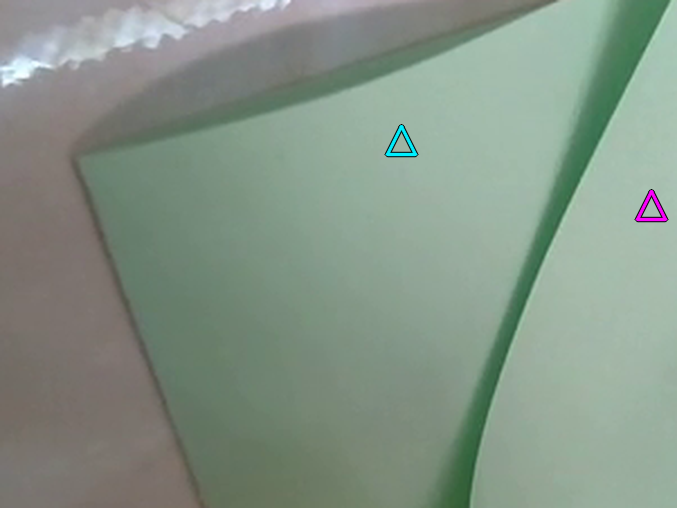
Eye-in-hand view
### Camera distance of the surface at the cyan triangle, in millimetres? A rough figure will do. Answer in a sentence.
The surface at the cyan triangle appears at a camera distance of 74mm.

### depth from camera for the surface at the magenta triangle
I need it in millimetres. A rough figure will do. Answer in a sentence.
The surface at the magenta triangle sits 93mm from the camera.

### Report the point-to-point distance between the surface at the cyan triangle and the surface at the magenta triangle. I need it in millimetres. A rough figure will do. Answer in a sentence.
Taking depth into account, the surface at the cyan triangle and the surface at the magenta triangle are 35mm apart.

